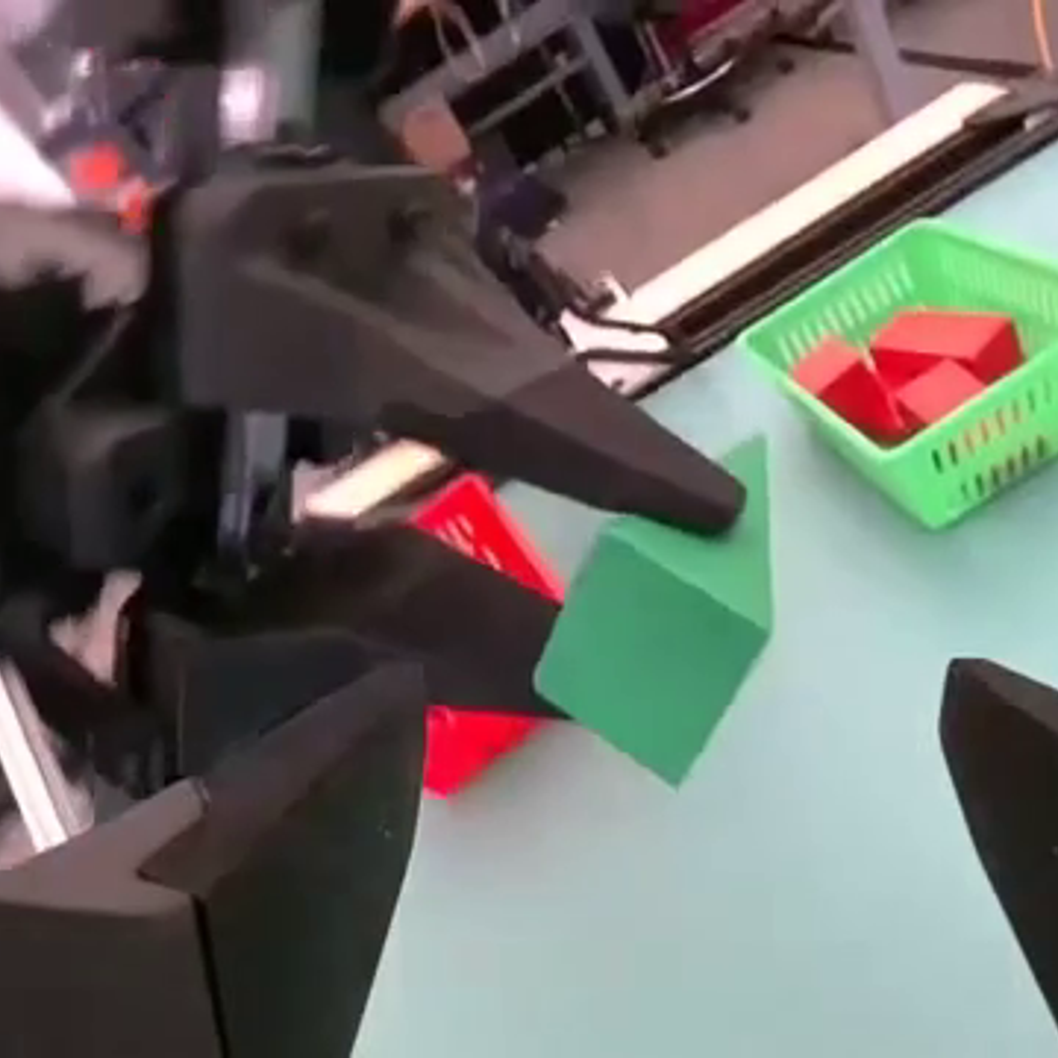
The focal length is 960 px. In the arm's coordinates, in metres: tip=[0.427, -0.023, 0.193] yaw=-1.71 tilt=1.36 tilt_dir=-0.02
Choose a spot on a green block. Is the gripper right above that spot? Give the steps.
Green block: at (662, 648)
Going straight down, the gripper lands: below the picture
Gap right in the picture ≈ -0.005 m
Gap up in the picture ≈ 0.017 m
Picture right, in the arm's axes = (cos(yaw), sin(yaw)) = (cos(-1.71), sin(-1.71)) = (-0.139, -0.990)
Picture up, in the arm's axes = (-sin(yaw), cos(yaw)) = (0.990, -0.139)
Move = gap right · picture right + gap up · picture up = -0.005 · (-0.139, -0.990) + 0.017 · (0.990, -0.139) = (0.018, 0.003) m
Goal = tip + move = (0.427, -0.023) + (0.018, 0.003) = (0.445, -0.020) m
Length of the move = √(0.018² + 0.003²) = 0.018 m
Lined up (within 0.02 m)? 0.018 < 0.02, so yes
